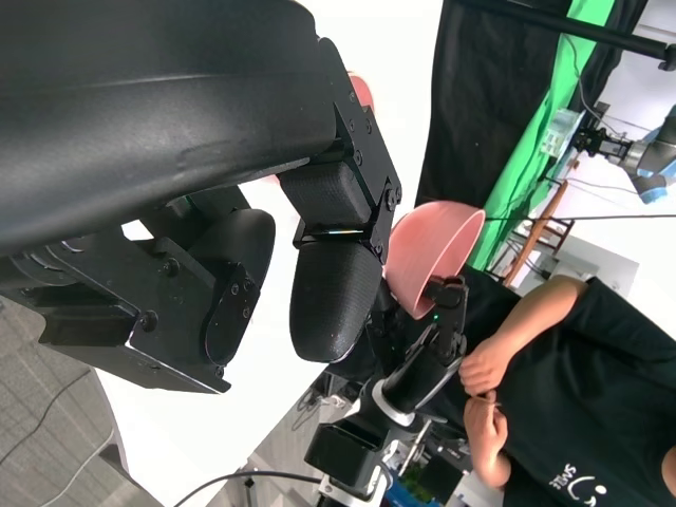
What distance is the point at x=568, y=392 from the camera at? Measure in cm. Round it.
79 cm
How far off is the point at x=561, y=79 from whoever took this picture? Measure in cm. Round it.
84 cm
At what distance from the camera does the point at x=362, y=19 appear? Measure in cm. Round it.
41 cm
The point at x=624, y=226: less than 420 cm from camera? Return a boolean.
true
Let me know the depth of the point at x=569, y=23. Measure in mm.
691 mm
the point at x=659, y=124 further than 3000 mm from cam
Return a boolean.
false
